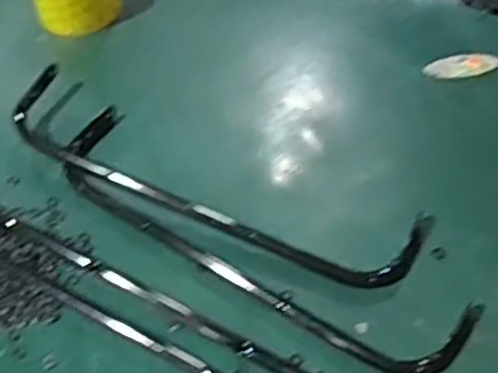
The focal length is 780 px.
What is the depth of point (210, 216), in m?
0.629
